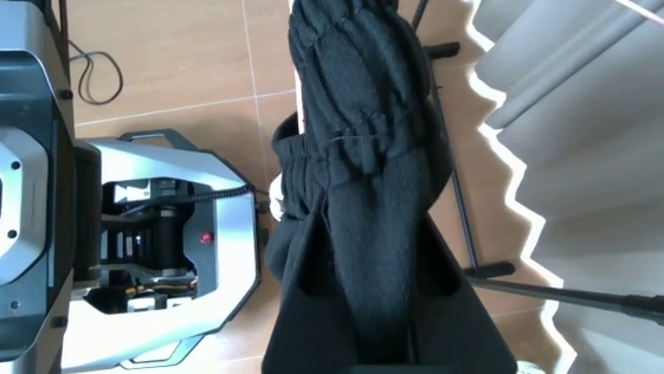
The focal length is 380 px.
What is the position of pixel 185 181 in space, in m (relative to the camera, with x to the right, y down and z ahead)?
(-0.401, -0.014, 1.035)

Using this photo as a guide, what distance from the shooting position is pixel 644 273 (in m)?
0.812

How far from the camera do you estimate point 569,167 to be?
960 mm

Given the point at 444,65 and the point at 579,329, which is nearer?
the point at 579,329

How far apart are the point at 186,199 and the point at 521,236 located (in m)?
1.047

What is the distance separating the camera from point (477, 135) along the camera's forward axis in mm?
1298

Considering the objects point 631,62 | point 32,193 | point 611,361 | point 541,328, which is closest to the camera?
point 32,193

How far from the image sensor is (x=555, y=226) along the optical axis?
113.7cm

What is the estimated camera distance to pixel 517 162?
126.1cm

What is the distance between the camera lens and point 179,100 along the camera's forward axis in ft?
4.225

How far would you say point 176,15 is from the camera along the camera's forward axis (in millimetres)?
1339

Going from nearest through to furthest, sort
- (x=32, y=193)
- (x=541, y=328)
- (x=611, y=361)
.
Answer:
(x=32, y=193) < (x=611, y=361) < (x=541, y=328)

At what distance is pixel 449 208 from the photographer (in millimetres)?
1246

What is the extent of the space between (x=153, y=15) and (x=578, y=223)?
1514mm

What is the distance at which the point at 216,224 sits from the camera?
0.992m

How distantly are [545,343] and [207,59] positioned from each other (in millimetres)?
1458

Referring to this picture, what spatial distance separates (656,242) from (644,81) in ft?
1.046

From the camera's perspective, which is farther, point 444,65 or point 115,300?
point 444,65

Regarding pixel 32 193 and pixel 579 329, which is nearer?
pixel 32 193

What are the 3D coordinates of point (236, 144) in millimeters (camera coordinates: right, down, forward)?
(-321, -139, 1272)

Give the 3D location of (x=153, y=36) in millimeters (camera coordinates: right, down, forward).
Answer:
(-624, -525, 1323)

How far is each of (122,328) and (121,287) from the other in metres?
0.112

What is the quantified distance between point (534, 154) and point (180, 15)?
50.16 inches
